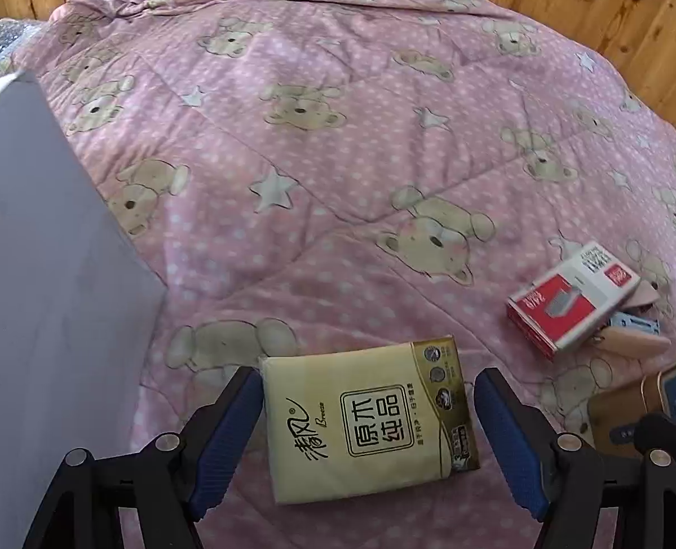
Query: Could you estimate how far the spot at pixel (370, 189) is from the camera? Write numbers in words.
Result: nineteen centimetres
Query: I want to know how far the spot at pixel (263, 85) is from the camera. Write numbers in words.
Result: twenty-three centimetres
Query: How far off is the spot at pixel (473, 186) from whoever took this picture? Write numbers in words.
Result: nineteen centimetres
Query: Has the spot at pixel (611, 144) got more than 50 centimetres of space between it and the camera?
Result: nope
Query: Estimate how far from the lens the spot at pixel (84, 286) is. Write numbers in words.
Result: nine centimetres
